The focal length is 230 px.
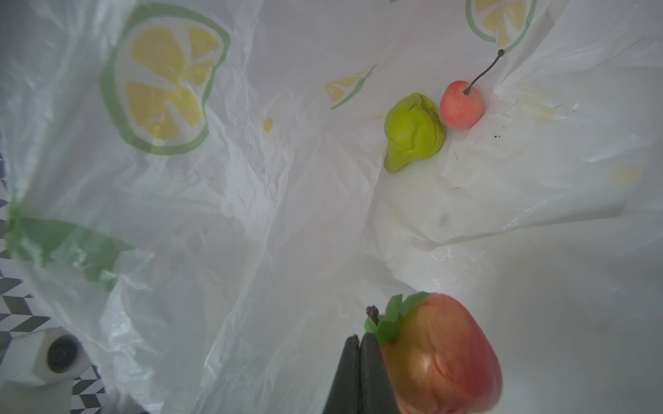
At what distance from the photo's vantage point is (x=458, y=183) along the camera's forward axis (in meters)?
0.22

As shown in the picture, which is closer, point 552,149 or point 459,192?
point 552,149

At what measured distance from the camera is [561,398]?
133 mm

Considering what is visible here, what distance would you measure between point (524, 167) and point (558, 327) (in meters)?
0.10

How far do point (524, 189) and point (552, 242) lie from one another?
40mm

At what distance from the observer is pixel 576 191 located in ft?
0.50

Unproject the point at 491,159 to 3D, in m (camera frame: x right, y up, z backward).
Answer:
(0.128, 0.039, -0.198)

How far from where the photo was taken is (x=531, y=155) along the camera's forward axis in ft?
0.57

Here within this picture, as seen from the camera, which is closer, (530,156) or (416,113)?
(530,156)

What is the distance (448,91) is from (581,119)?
0.10 meters

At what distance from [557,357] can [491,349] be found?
0.296 ft

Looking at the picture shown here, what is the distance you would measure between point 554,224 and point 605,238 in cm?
2.5

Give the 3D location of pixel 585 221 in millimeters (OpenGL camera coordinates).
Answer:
(158, -8, -149)

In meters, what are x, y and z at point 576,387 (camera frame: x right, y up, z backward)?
(0.133, -0.095, -0.130)

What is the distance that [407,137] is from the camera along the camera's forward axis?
0.740 ft

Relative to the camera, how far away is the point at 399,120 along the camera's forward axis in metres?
0.23

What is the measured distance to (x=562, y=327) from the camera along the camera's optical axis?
14.3cm

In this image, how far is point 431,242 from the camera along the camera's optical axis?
0.732 feet

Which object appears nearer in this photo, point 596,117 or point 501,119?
point 596,117

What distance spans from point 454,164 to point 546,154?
0.224 ft

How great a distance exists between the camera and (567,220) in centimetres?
15.6
